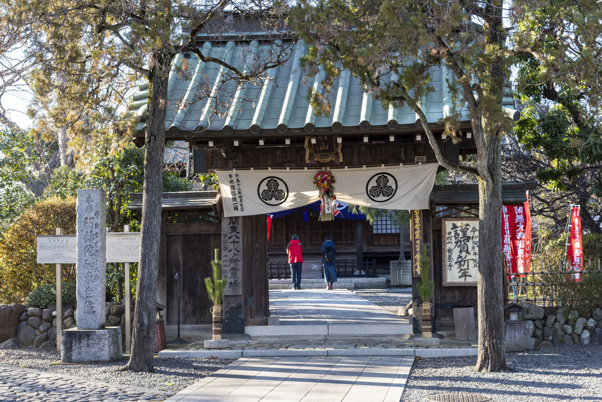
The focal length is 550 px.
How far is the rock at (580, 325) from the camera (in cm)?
1023.4
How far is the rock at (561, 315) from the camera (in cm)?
1025.8
